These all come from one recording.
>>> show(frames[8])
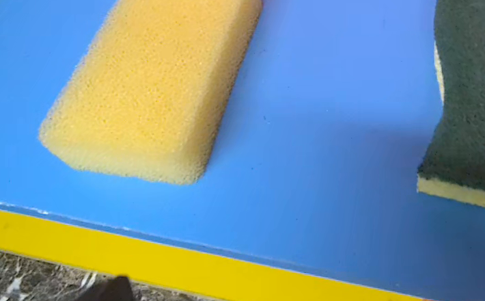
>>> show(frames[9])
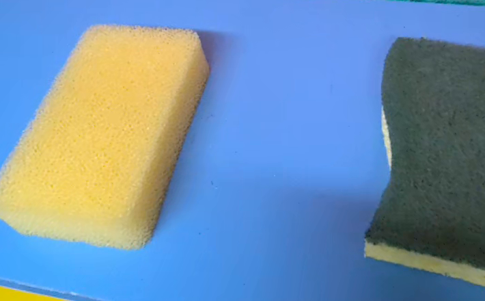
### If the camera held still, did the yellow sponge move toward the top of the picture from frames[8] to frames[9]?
no

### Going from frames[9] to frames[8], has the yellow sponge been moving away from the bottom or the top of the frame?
the bottom

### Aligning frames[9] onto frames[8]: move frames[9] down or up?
up

